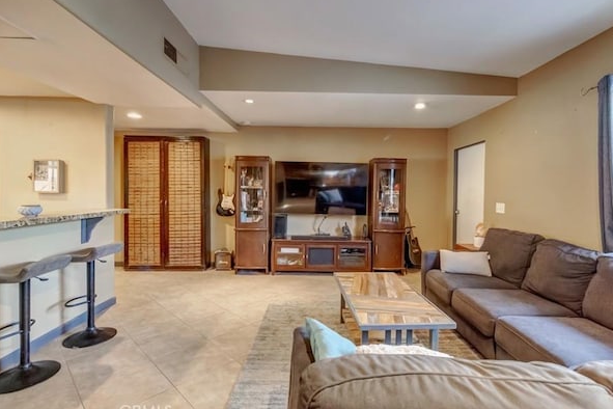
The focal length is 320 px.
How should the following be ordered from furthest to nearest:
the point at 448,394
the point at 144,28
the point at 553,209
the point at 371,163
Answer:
the point at 371,163 > the point at 553,209 > the point at 144,28 > the point at 448,394

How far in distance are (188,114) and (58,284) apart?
2304mm

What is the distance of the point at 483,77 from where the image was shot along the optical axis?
3.40m

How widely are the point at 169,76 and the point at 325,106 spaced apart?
1844mm

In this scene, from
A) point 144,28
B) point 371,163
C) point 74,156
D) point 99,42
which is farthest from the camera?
point 371,163

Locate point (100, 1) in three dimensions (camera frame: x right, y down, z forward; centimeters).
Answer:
(-116, -114, 181)

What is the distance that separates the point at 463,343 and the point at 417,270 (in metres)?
2.61

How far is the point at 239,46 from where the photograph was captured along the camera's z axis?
3224 mm

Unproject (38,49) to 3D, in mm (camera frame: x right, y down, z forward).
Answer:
(-1688, -981, 2056)

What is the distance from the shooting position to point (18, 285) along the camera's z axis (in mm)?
2442

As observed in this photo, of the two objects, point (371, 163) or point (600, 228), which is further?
point (371, 163)

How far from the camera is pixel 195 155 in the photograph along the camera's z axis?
5044 millimetres

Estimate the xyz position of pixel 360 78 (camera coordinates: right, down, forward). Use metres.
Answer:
(0.57, -1.33, 3.35)

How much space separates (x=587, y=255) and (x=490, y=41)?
6.05 feet

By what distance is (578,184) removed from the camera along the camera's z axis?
2627 mm

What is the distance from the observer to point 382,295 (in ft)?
8.21

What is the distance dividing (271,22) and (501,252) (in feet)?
9.84

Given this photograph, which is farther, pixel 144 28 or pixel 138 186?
pixel 138 186

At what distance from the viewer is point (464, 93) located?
339 cm

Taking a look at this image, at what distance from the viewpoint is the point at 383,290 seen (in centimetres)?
264

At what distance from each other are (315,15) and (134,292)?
12.2ft

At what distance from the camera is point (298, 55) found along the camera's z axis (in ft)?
10.8

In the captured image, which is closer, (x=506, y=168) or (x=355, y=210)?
(x=506, y=168)
